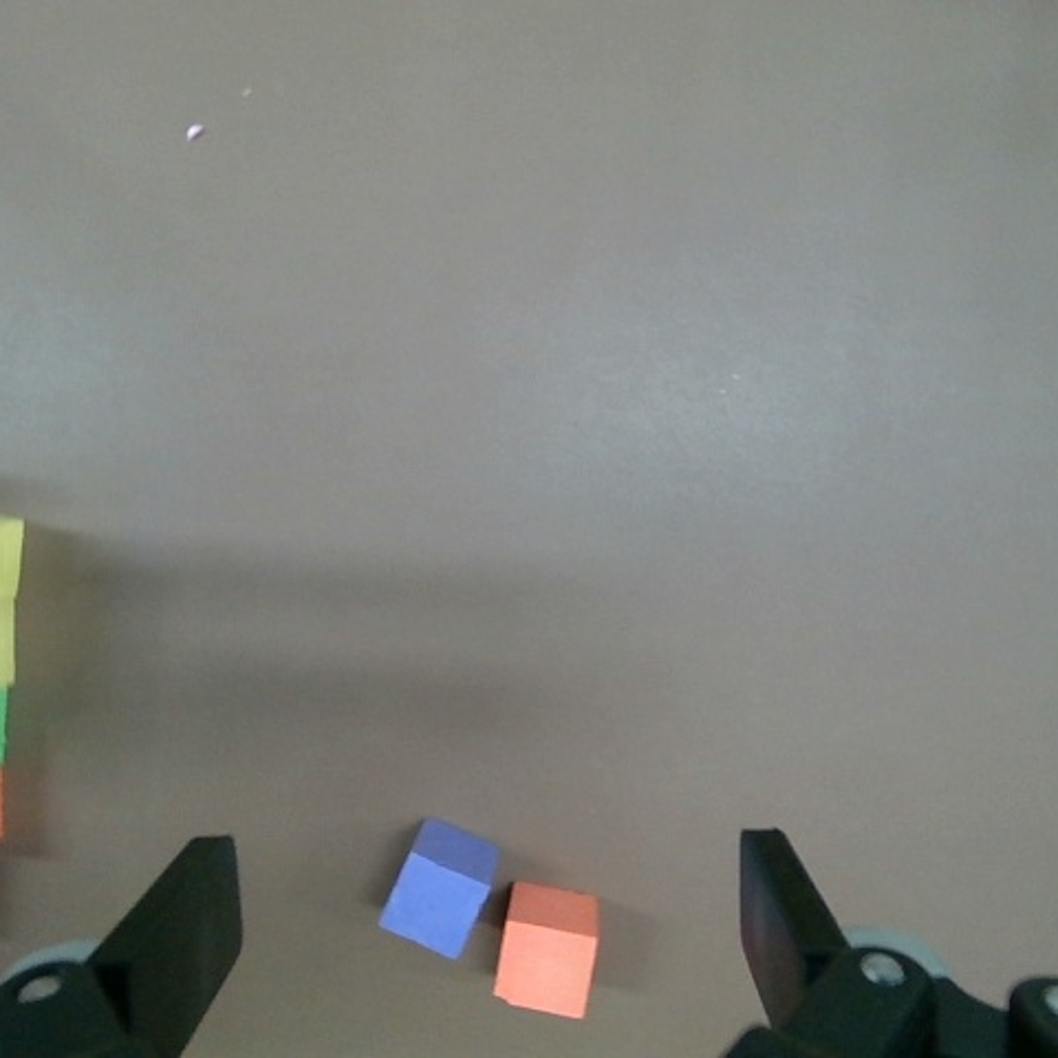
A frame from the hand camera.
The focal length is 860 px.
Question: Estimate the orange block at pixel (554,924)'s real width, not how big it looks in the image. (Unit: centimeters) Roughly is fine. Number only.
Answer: 6

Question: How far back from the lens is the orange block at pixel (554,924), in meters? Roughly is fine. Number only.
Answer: 0.58

